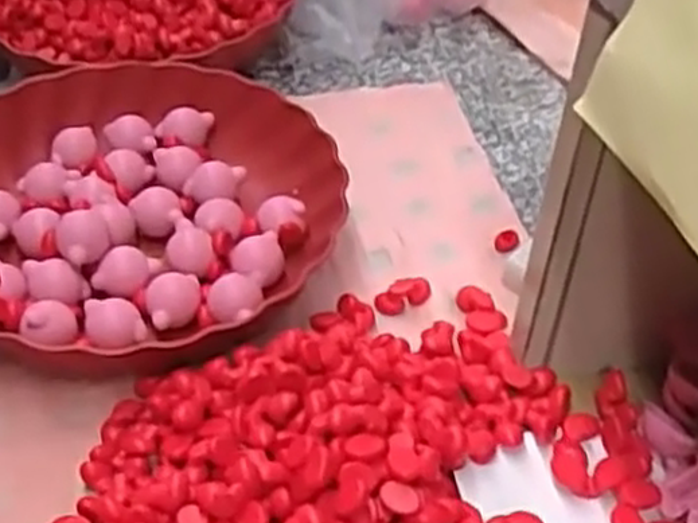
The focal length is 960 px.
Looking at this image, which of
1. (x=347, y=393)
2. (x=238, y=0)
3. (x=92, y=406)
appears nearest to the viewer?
(x=347, y=393)

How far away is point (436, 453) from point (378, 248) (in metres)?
0.18

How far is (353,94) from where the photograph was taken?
0.69m

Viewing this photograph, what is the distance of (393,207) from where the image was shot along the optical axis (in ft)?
1.98

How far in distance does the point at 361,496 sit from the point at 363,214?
0.26 metres

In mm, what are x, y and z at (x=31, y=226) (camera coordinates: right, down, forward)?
(-184, -20, 545)

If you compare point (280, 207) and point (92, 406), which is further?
point (280, 207)

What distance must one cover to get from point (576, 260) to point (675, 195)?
6.38 inches

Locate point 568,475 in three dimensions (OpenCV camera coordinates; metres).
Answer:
(0.097, 0.095, 0.436)

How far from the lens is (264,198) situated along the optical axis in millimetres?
580

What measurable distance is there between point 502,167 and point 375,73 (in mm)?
135

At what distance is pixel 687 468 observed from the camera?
43.5 cm

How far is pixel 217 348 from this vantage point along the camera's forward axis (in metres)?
0.46

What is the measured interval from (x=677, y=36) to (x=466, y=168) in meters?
0.34

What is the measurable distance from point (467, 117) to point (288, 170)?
0.14 metres

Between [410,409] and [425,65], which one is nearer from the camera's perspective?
[410,409]

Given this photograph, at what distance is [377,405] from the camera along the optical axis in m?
0.43

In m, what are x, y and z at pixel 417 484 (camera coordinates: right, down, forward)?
(0.028, 0.093, 0.402)

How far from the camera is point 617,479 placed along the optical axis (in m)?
0.43

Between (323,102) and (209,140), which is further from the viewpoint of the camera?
(323,102)

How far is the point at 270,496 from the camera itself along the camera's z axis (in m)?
0.40

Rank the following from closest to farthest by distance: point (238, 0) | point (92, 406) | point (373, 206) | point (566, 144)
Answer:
point (566, 144) → point (92, 406) → point (373, 206) → point (238, 0)

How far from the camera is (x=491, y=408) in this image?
17.99 inches
